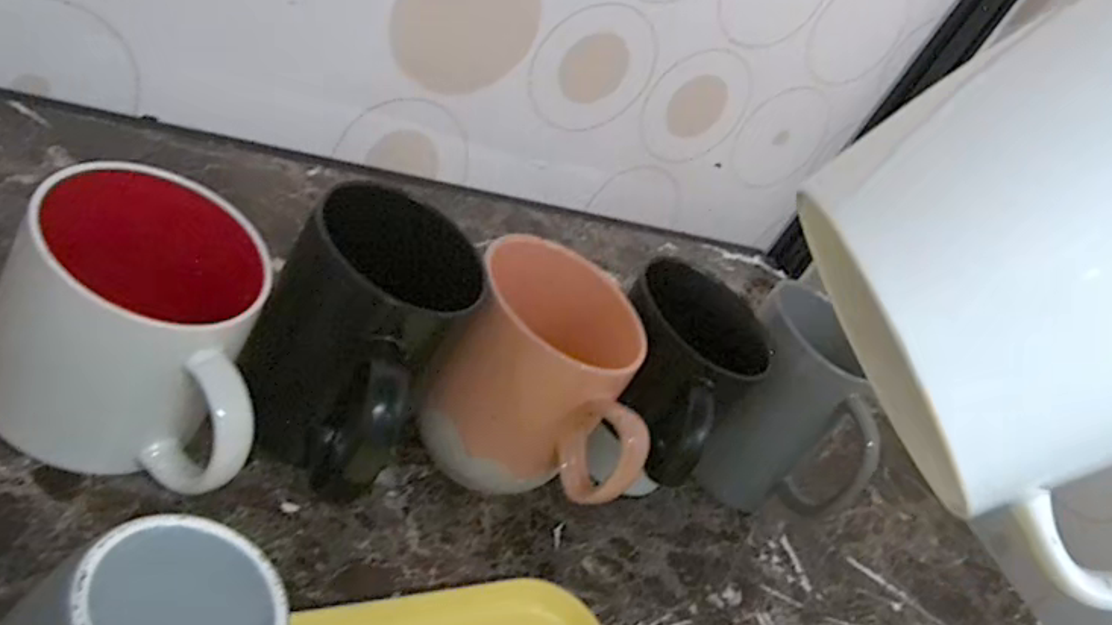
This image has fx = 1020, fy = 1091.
Is the black mug at (302,364) found to the left or right of the white mug at (1070,238) in this wrist-cam image?
Answer: left
To reach the grey mug at (807,396), which way would the black mug at (302,364) need to slide across the image, right or left?
Answer: right
Can you tell whether the black mug at (302,364) is farther from the camera or closer to it than the white mug at (1070,238)?
Answer: farther
